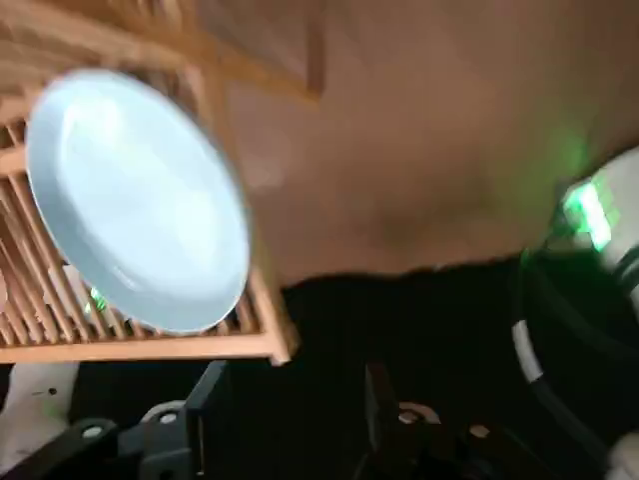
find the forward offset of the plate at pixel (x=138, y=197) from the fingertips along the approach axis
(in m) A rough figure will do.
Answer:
0.12 metres
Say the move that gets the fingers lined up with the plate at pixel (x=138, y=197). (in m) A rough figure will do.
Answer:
Left 0.12 metres; up 0.07 metres
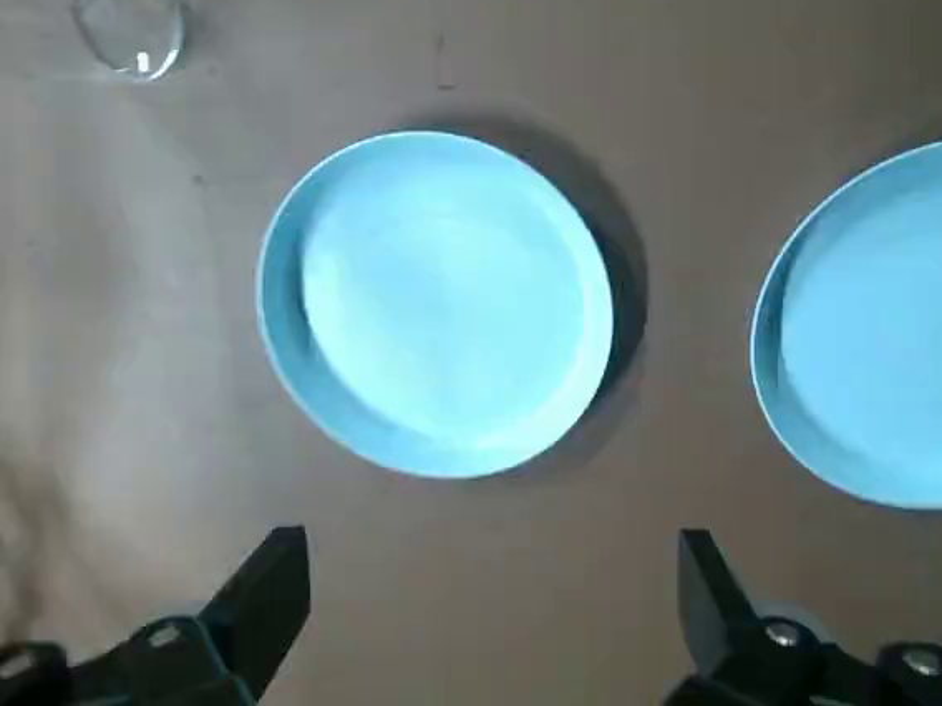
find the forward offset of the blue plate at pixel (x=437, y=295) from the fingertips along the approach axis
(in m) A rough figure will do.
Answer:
0.19 metres
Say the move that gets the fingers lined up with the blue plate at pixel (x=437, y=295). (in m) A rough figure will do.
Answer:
Left 0.04 metres; up 0.04 metres
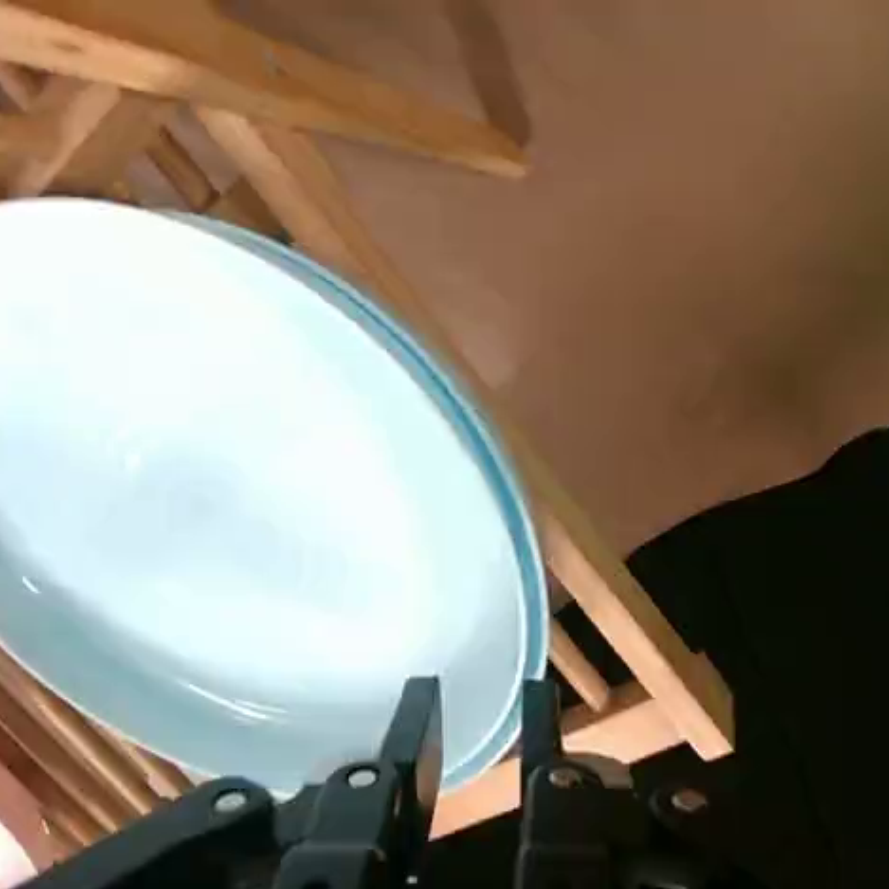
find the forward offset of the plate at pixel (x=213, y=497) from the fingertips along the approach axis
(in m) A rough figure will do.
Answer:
0.05 metres
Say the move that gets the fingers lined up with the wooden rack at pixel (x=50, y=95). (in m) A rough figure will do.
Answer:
Left 0.09 metres; up 0.13 metres
